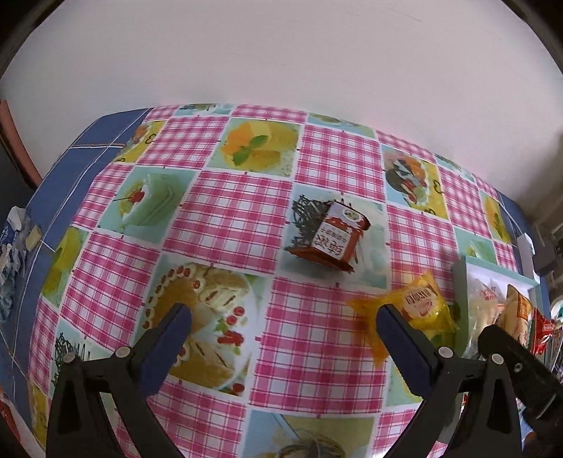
The yellow wrapped cake at pixel (423, 307) is how far from the white tray at pixel (462, 280)? No need to be exact. Say it as you would aloud.
One hundred four millimetres
The table at pixel (230, 219) is how far from the red-brown snack packet at pixel (332, 236)? No need to be exact. Say it as you would aloud.
One hundred ten millimetres
The spot at (354, 422) is how far from the spot at (293, 247)? No need to be exact. Say it as you would aloud.
One hundred eighty-six millimetres
